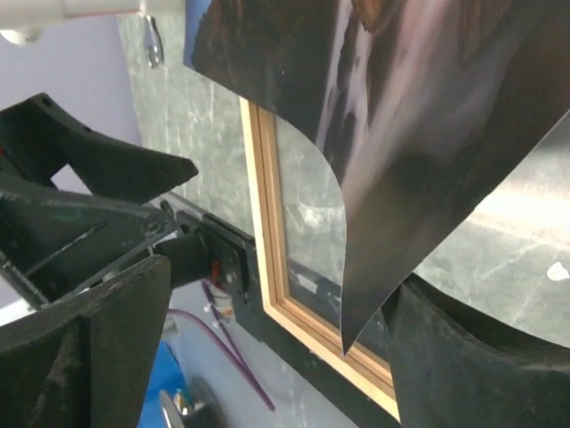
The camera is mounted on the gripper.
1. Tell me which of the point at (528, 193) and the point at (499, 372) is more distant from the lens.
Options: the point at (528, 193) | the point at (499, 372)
the point at (528, 193)
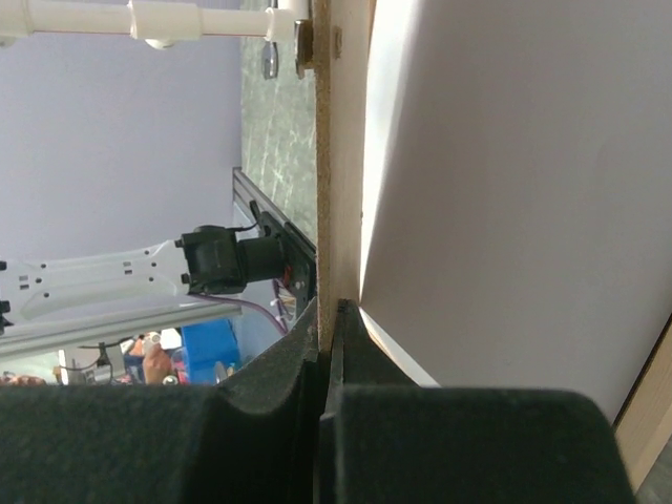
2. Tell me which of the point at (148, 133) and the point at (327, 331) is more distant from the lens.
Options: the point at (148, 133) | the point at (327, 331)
the point at (148, 133)
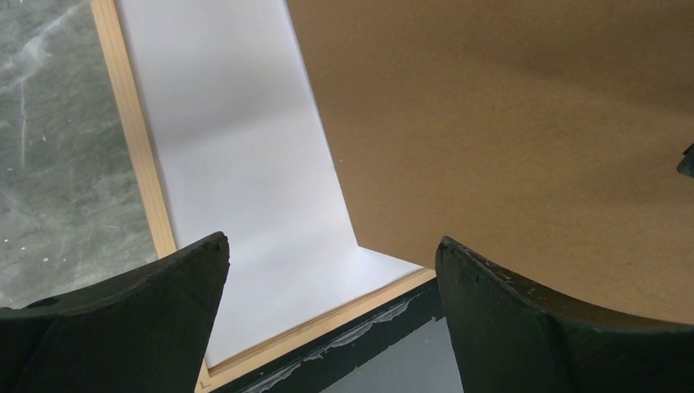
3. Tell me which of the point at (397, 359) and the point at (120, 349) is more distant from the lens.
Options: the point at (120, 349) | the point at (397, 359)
the point at (397, 359)
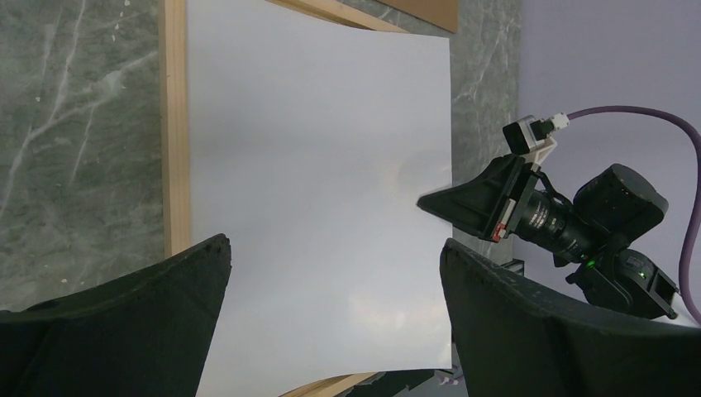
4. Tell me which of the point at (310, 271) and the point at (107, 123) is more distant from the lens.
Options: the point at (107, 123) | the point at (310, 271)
the point at (310, 271)
